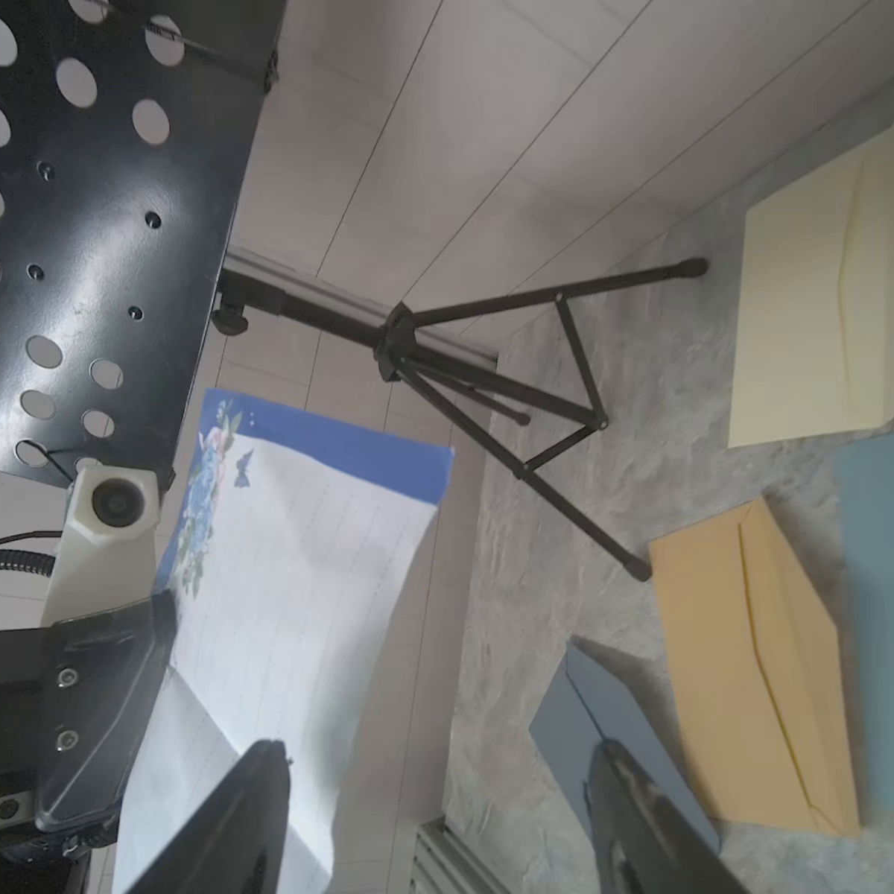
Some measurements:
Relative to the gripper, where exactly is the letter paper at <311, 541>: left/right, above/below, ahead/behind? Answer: left 1.2 inches; up 0.7 inches; forward 1.6 inches
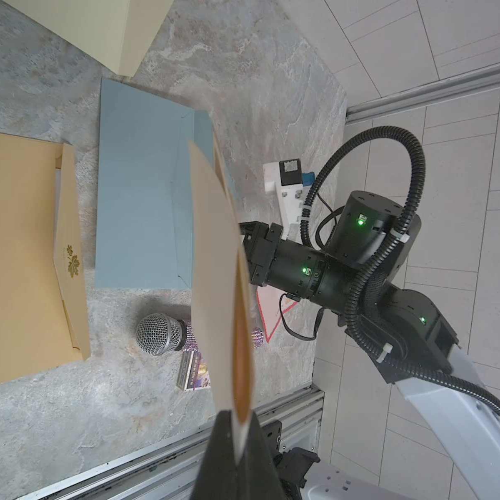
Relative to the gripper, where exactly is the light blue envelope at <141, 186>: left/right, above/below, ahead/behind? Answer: left 4.8 inches; up 0.4 inches; forward 11.4 inches
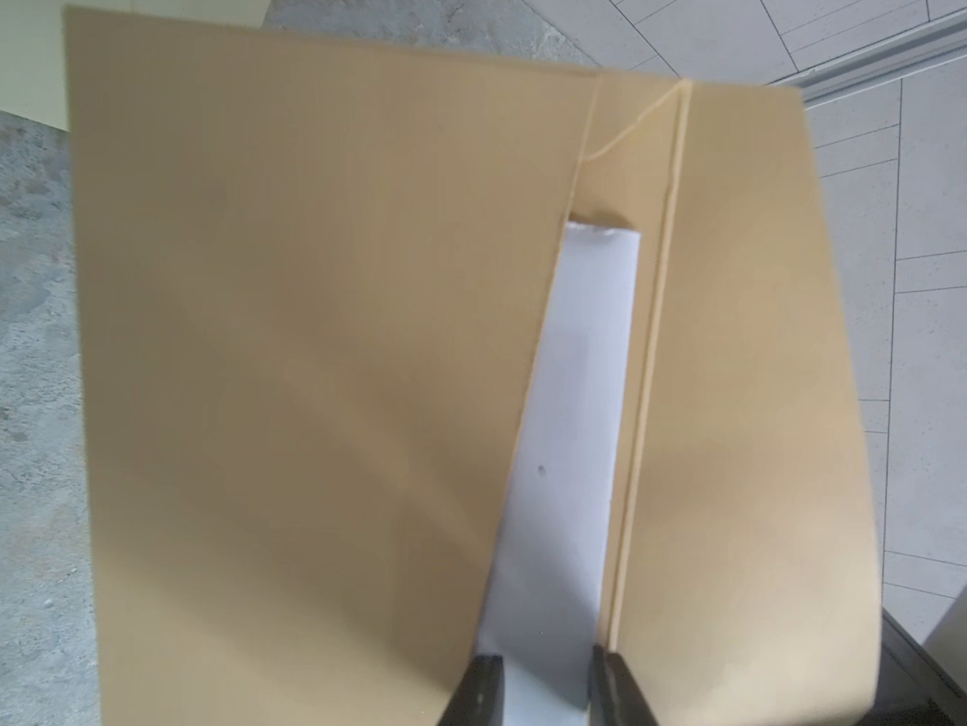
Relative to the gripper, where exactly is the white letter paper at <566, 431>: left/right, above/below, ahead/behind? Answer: right 0.1 inches; up 1.7 inches; forward 0.5 inches
